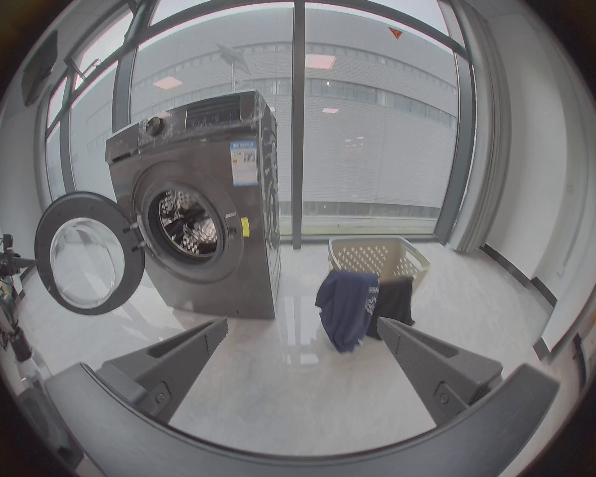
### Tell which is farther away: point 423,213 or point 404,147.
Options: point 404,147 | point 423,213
point 423,213

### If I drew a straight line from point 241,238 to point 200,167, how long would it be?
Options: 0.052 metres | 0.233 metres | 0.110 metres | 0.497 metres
0.233 metres

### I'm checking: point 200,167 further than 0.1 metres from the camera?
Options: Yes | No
Yes

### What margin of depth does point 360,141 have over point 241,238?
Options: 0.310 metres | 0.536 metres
0.536 metres

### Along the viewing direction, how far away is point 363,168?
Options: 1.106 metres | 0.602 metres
1.106 metres

